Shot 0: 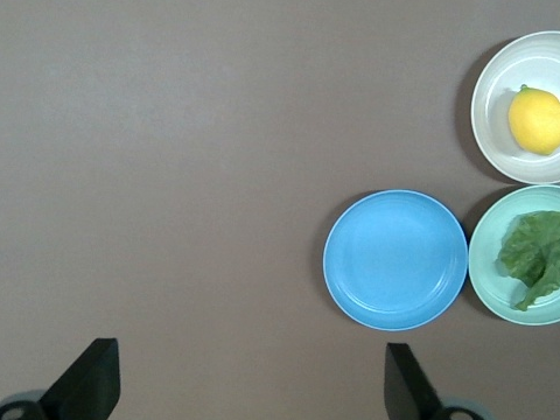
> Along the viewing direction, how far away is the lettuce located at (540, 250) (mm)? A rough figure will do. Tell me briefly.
Depth: 627 mm.
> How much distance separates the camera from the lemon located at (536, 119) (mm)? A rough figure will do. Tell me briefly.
I'd say 551 mm.
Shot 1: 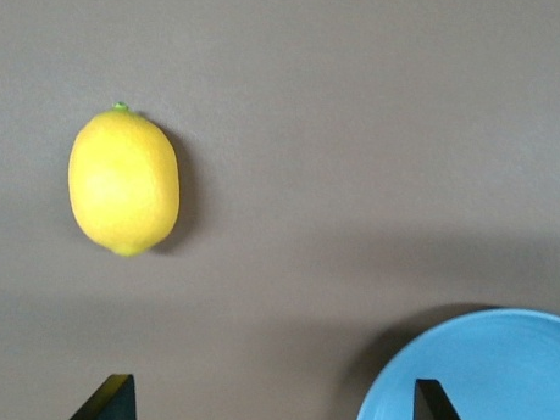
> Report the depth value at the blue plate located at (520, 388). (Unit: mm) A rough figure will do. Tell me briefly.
It's roughly 306 mm from the lens.
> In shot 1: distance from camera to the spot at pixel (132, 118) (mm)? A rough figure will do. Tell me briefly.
Roughly 279 mm.
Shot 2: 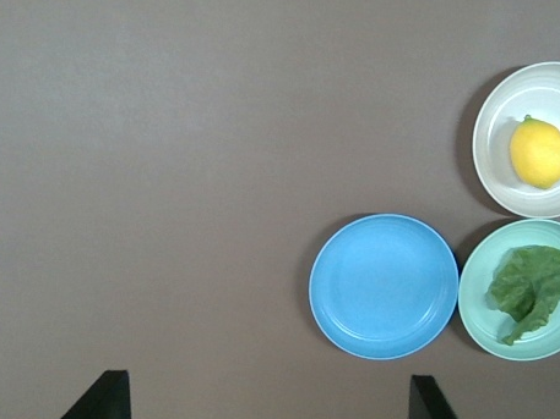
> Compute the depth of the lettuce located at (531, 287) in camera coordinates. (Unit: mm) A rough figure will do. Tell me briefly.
It's about 628 mm away.
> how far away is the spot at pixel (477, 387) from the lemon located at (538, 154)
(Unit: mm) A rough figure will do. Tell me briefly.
About 338 mm apart.
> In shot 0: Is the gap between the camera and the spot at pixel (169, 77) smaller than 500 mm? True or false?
false
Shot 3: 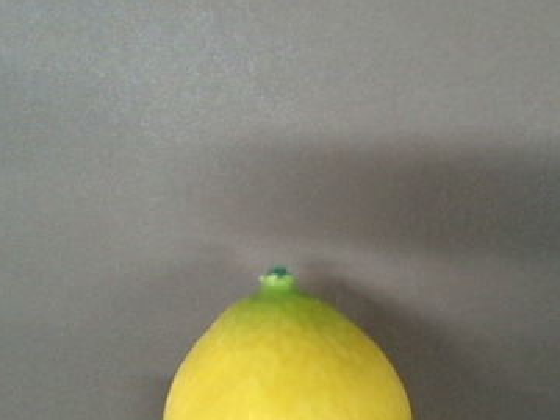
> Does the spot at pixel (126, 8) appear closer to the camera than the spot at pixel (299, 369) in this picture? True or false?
false
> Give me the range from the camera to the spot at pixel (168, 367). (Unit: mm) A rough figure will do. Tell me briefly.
Approximately 193 mm.
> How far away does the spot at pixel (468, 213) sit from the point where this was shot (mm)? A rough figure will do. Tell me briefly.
Estimated at 176 mm.
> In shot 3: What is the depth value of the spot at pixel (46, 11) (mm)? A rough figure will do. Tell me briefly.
About 185 mm.
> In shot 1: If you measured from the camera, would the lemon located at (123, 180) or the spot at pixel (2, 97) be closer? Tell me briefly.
The lemon located at (123, 180) is closer.
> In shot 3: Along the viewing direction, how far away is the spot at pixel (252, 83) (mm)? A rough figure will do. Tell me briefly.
180 mm.
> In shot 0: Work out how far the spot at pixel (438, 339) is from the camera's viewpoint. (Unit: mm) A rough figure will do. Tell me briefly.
659 mm from the camera.
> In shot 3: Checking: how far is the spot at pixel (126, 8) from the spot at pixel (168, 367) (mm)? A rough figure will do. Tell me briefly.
Around 109 mm, point to point.
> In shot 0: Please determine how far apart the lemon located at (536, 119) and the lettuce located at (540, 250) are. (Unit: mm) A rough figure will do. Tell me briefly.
About 190 mm.
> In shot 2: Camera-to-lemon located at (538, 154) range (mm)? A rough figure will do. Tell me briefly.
It's about 556 mm away.
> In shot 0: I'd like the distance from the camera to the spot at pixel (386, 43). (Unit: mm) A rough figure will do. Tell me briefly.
Approximately 592 mm.
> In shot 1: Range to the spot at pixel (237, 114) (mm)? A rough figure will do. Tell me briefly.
316 mm from the camera.
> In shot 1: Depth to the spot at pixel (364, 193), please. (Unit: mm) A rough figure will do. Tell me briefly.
The depth is 314 mm.
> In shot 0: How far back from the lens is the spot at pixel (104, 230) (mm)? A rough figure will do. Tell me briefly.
638 mm.
